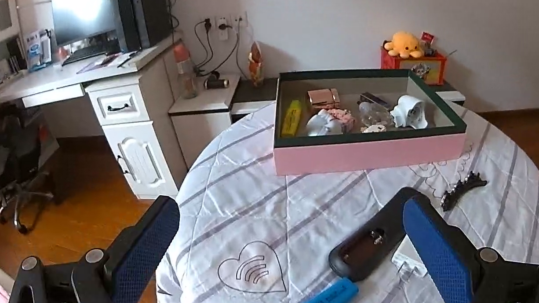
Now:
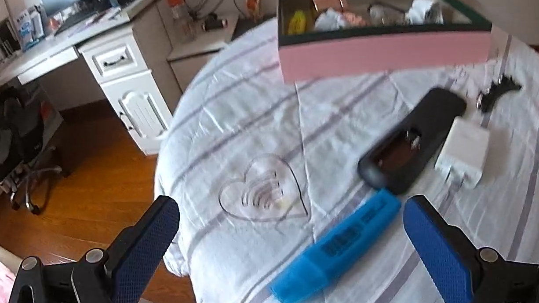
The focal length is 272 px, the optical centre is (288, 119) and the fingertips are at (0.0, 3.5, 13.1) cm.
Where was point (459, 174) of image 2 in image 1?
[410, 267]
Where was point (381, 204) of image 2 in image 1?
[343, 289]
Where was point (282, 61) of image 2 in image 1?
[276, 158]
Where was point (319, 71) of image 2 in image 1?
[307, 168]
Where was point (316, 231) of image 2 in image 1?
out of view
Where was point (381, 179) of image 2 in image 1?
[346, 268]
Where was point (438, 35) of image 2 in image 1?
[414, 139]
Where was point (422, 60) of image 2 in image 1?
[398, 159]
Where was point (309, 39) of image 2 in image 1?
[300, 143]
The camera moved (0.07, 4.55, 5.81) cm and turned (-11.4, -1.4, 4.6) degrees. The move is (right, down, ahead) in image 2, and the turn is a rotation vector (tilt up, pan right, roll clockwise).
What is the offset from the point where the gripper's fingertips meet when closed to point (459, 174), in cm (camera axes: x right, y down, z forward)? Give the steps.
Same point in image 1: (410, 267)
Lens distortion: large, but it mostly cancels out here
Without the rotation = (410, 267) rotated by (11.4, 1.4, -4.6) degrees = (417, 195)
Parallax in x = 417 - 459 = -42 px
Pixels from centre = 417 - 288 = 129 px
Depth = (focal length * move right - pixels from centre * move ahead) / parallax = (272 * 0.07 - 129 * 5.81) / (-42) = (19.04 - 749.49) / (-42) = -730.45 / (-42) = 17.4 cm
Right of the camera ≈ 13.0 cm
Down from the camera ≈ 4.2 cm
Offset = (right, down, depth) - fingertips = (13.0, 4.2, 17.4) - (0.0, 3.5, 13.1) = (13.0, 0.7, 4.3) cm
If I closed now, would that point be between the fingertips? no
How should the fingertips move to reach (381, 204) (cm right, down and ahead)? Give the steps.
Same point in image 1: (343, 289)
Lens distortion: too large to triangulate
Depth ≈ 16.7 cm
Right of the camera ≈ 6.2 cm
Down from the camera ≈ 5.7 cm
Offset = (right, down, depth) - fingertips = (6.2, 5.7, 16.7) - (0.0, 3.5, 13.1) = (6.2, 2.2, 3.6) cm
If I closed now, would that point be between the fingertips? no
